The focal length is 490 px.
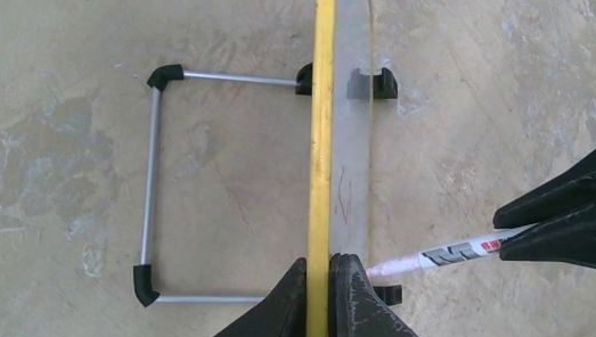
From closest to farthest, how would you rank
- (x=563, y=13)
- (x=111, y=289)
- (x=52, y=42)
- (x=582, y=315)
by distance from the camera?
(x=111, y=289)
(x=52, y=42)
(x=582, y=315)
(x=563, y=13)

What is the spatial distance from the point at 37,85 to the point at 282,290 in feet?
0.93

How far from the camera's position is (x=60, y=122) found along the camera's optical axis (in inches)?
13.03

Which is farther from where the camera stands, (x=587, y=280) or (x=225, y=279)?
(x=587, y=280)

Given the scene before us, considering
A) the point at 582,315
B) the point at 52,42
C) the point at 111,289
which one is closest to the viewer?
the point at 111,289

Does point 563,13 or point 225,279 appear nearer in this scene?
point 225,279

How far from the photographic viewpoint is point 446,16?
0.39 m

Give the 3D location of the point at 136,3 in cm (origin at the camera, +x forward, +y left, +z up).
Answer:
(35.2, 10.9, 11.2)

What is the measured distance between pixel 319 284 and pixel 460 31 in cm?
33.1

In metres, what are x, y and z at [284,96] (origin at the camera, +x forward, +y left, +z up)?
(0.356, 0.009, 0.052)

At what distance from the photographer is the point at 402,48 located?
37.8cm

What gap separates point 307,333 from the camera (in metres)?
0.09

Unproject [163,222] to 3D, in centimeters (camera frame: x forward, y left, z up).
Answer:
(33.0, 8.6, -3.5)

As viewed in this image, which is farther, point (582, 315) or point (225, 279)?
point (582, 315)

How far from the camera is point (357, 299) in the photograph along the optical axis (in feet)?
0.34

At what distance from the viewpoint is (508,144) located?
0.38 metres

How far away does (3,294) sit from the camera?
0.31 metres

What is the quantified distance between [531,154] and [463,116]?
2.62 inches

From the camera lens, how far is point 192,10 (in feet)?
1.17

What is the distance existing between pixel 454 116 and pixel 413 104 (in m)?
0.04

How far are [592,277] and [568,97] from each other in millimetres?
152

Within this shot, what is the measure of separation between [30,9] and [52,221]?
139mm

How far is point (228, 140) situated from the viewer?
0.34 m
